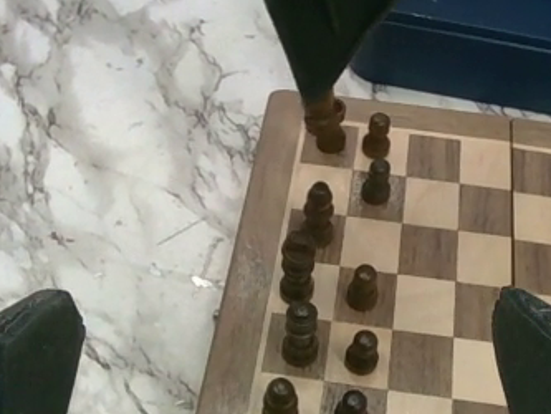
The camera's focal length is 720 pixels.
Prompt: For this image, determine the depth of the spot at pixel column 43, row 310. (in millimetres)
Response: 132

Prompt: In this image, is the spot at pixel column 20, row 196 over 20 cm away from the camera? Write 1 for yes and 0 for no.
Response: 1

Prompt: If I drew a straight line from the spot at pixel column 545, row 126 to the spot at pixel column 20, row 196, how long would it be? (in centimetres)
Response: 30.8

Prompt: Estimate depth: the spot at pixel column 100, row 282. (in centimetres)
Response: 39.1

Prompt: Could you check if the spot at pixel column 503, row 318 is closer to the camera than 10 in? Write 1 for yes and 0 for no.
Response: 1

